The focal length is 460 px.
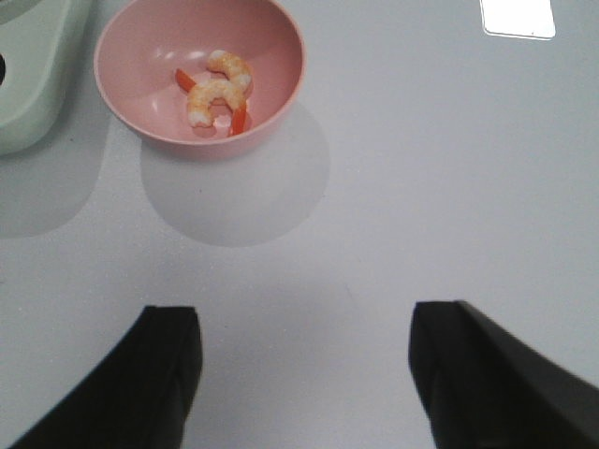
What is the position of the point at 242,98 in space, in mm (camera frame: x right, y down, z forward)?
(-39, -84, 335)

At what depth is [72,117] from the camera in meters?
0.344

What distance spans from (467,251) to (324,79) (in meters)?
0.173

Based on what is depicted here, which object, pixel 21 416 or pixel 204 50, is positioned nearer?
pixel 21 416

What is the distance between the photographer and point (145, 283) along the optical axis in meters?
0.300

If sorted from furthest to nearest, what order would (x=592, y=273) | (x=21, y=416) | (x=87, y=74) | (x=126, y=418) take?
(x=87, y=74)
(x=592, y=273)
(x=21, y=416)
(x=126, y=418)

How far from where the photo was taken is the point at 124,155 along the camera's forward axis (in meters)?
0.335

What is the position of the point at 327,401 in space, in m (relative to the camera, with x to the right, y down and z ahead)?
(0.018, 0.113, 0.278)

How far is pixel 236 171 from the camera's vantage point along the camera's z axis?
1.099 feet

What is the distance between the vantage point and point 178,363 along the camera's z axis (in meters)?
0.090

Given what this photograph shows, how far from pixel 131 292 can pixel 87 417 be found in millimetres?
235

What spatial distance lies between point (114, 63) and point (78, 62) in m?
0.079

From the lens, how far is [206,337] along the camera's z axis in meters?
0.289

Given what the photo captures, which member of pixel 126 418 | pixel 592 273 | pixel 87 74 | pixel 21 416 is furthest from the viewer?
pixel 87 74

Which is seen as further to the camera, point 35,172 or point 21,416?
point 35,172

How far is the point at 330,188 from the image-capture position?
334 millimetres

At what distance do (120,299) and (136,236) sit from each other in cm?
4.3

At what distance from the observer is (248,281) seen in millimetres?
304

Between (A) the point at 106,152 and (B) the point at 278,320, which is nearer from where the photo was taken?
(B) the point at 278,320

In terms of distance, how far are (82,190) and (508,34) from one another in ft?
1.215

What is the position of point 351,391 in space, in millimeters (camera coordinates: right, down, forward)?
(33, 108, 281)

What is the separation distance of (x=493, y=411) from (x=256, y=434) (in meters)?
0.217

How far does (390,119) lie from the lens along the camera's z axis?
0.360m
